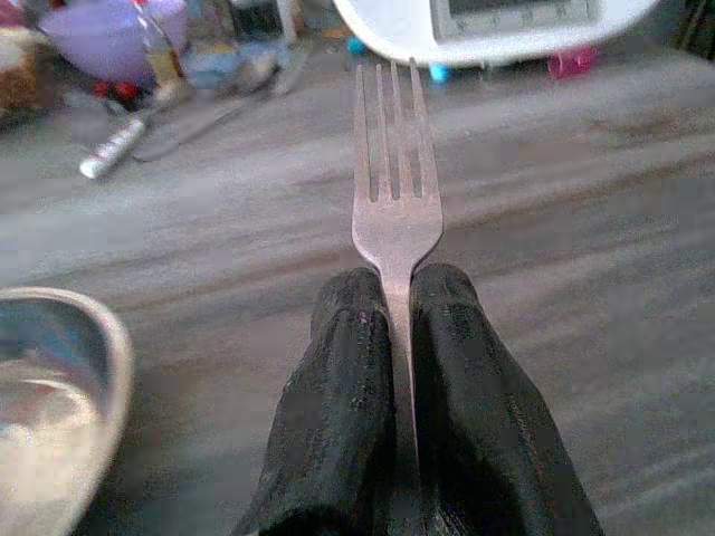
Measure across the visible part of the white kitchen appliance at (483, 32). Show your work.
Real span ≈ 19.2 cm
Endpoints: (354, 32), (618, 32)
Span in pixels = 618 − 354 = 264 px
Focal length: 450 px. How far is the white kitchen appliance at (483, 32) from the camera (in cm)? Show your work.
Distance = focal length × real span ÷ span in pixels = 450 × 19.2 ÷ 264 = 32.7 cm
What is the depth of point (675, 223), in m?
0.190
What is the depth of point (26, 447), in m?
0.140
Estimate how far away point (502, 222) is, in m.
0.206
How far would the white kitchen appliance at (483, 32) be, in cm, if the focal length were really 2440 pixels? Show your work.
Distance = focal length × real span ÷ span in pixels = 2440 × 19.2 ÷ 264 = 177.5 cm
